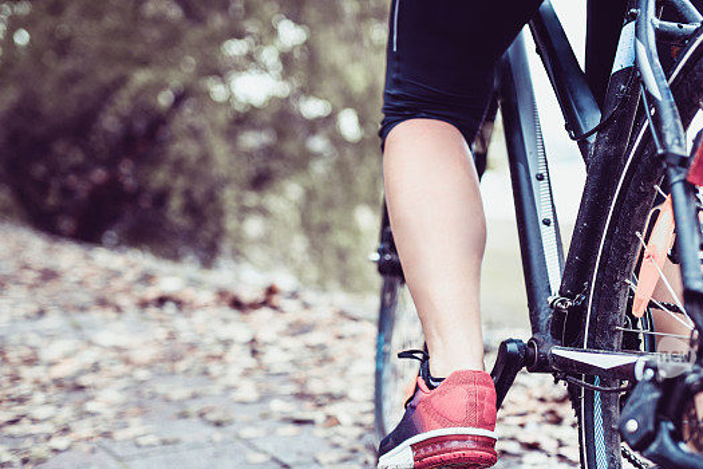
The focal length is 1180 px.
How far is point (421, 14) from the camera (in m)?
1.168
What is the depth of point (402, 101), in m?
1.226
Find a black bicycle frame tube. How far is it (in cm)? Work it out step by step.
Pixel: (529, 188)
Edge pixels: (516, 38), (548, 335)
Apparent size = √((548 - 516)² + (335 - 38)²) = 299 px
Real size ≈ 31.8 cm
Depth = focal length × real size / apparent size = 1180 × 31.8 / 299 = 125.5 cm
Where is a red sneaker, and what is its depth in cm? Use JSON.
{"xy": [443, 425], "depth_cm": 114.7}
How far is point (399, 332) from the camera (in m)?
1.737
